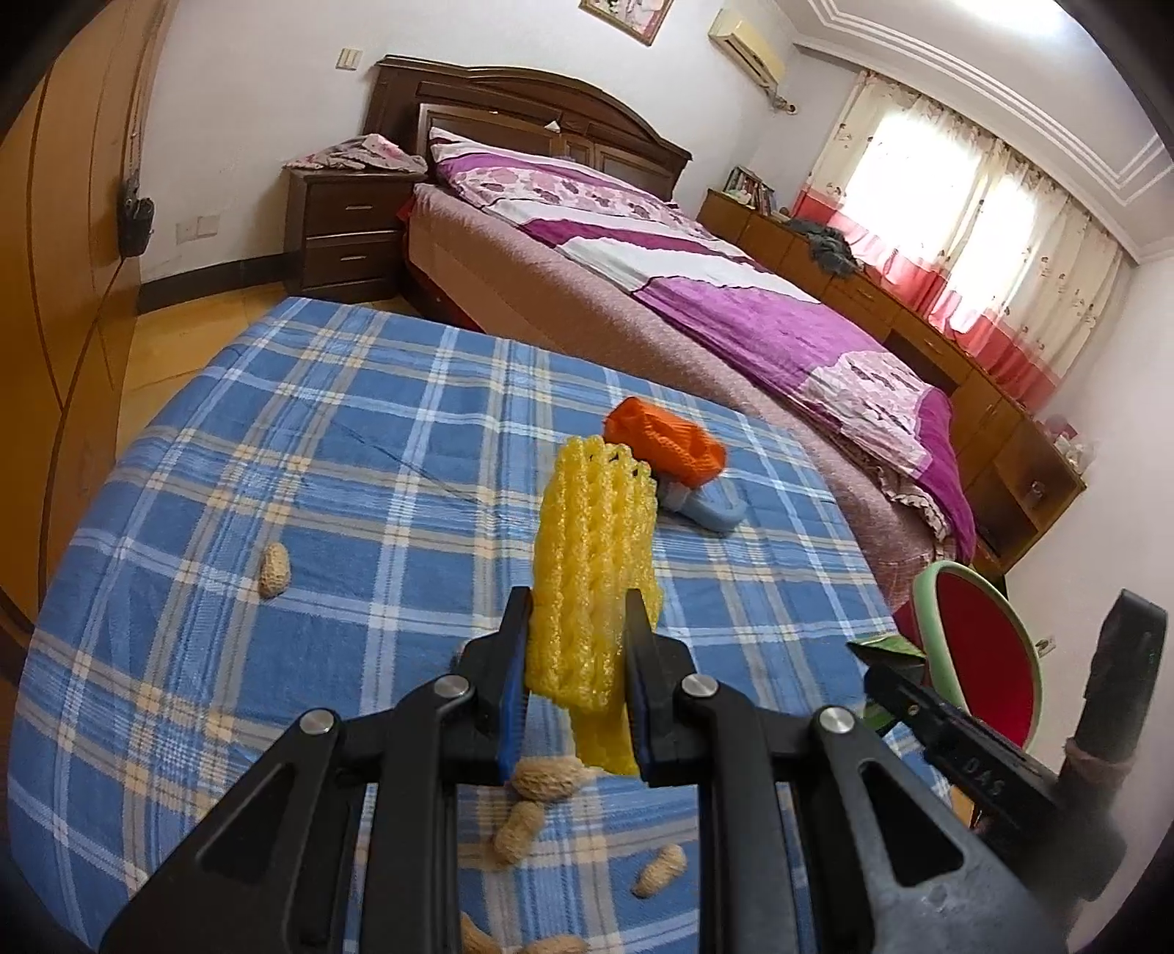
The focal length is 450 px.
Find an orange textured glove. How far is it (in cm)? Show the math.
Location: (679, 448)
Edge pixels: (609, 413), (721, 470)
Span in the image = sqrt((721 - 609)^2 + (470 - 413)^2) = 126 px
Real span: about 8.4 cm
Distance = focal length * real span / span in the image = 450 * 8.4 / 126 = 30.0 cm
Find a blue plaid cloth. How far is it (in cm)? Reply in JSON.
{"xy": [393, 448], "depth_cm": 25.8}
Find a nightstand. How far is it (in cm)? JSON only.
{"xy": [344, 233], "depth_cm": 121.9}
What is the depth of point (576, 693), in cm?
9.2
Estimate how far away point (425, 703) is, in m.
0.070
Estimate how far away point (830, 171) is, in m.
2.369
